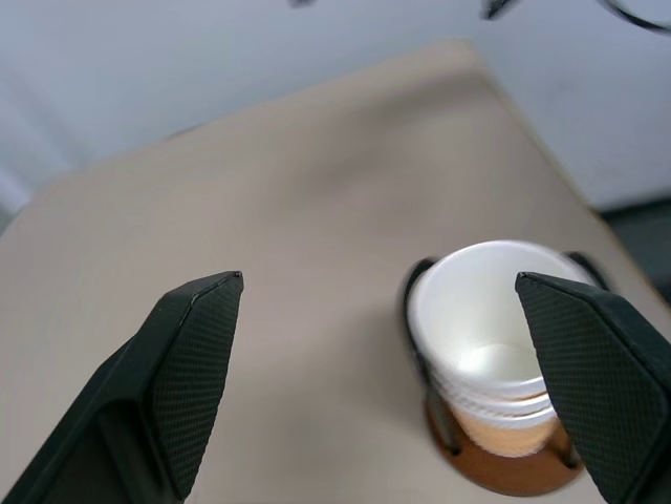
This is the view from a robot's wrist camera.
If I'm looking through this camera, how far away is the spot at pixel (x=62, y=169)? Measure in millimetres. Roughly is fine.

884 millimeters

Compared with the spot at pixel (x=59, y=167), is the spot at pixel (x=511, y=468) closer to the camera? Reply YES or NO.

YES

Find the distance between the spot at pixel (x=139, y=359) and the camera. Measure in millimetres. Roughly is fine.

63 millimeters

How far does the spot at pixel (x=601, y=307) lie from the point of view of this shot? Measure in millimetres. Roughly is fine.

73 millimeters

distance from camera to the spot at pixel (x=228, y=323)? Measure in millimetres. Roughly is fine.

93 millimeters

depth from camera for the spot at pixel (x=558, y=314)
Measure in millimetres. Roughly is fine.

86 millimeters

